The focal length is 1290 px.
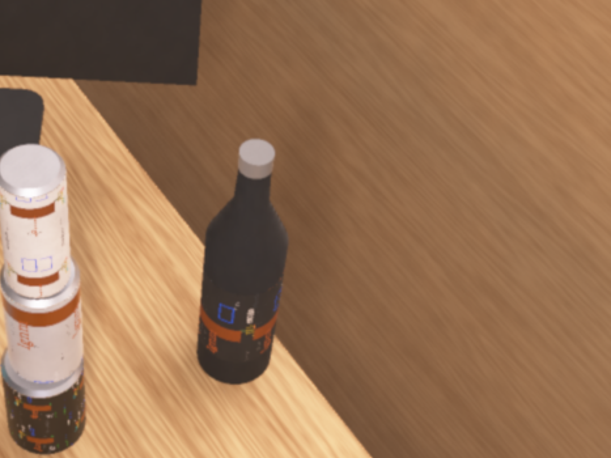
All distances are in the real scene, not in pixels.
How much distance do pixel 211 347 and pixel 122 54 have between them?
331 mm

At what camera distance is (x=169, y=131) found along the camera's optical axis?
2.288 m

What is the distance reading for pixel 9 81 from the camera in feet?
5.019

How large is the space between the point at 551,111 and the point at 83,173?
0.520 metres

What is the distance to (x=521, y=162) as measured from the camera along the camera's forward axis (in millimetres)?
1470

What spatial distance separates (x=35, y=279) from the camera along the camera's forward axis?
1028mm

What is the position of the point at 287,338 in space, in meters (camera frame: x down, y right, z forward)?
(0.187, -0.031, 2.217)

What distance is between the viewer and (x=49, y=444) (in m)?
1.203

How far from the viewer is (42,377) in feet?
3.711

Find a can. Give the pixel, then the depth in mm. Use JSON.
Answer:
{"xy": [33, 220], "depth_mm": 973}

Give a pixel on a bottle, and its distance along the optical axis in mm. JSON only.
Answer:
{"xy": [242, 275], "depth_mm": 1157}

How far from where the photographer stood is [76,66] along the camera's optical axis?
1369mm

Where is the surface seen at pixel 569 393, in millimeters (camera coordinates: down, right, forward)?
(198, 319, 1574)

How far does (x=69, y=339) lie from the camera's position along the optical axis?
110.8cm
